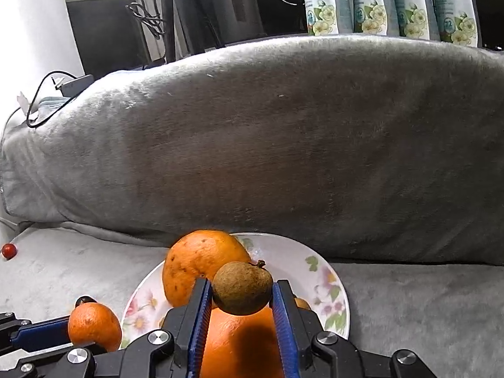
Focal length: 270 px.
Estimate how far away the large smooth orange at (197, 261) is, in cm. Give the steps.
Real size ≈ 6.6 cm
Edge pixels: (163, 285), (233, 237)
Size in pixels = √((233 − 163)² + (285 − 237)²) = 85 px
Distance = focal length × real size / size in pixels = 270 × 6.6 / 85 = 21.0 cm
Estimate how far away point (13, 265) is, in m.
0.355
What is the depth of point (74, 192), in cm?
31.7
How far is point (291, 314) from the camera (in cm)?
9.3
